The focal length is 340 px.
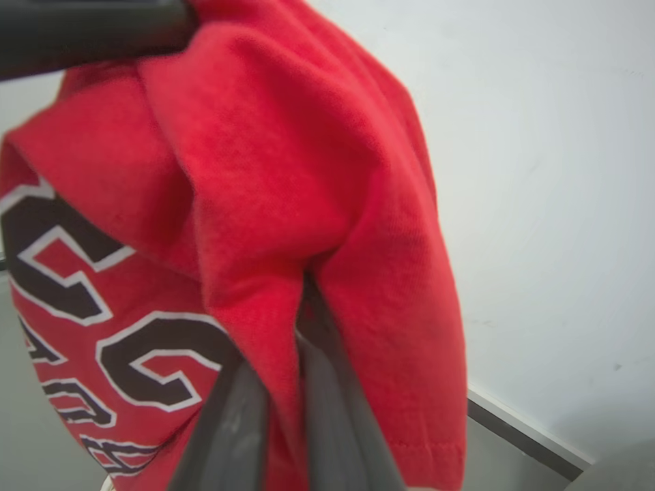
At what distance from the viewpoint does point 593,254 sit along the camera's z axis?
1.517ft

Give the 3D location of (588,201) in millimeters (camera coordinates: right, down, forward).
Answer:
(342, -57, 451)

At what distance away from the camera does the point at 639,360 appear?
45.6 centimetres

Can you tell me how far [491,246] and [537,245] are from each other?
0.204 feet

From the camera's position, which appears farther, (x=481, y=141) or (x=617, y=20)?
(x=481, y=141)

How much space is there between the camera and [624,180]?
1.390 ft

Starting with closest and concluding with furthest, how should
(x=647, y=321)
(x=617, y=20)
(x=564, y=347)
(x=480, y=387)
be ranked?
(x=617, y=20) → (x=647, y=321) → (x=564, y=347) → (x=480, y=387)

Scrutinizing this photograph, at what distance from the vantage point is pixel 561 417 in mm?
539

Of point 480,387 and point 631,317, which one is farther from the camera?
point 480,387

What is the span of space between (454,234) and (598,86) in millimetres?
256

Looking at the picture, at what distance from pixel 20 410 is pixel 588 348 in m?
0.899

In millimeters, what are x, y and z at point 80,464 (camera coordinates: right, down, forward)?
(-387, 342, 446)

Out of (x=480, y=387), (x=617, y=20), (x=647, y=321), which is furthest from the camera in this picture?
(x=480, y=387)

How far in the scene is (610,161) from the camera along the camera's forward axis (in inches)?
16.83

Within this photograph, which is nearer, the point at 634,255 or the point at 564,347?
the point at 634,255

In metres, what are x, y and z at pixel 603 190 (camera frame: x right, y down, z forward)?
(0.352, -0.070, 0.439)

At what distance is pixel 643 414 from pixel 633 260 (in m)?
0.237

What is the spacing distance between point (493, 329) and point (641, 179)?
0.290 meters

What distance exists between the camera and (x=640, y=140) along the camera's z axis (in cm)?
40.6

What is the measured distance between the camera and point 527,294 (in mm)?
526

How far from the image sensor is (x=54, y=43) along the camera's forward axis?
0.198 ft

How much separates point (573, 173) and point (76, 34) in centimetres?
54.3

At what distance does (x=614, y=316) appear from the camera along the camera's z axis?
46.4 centimetres
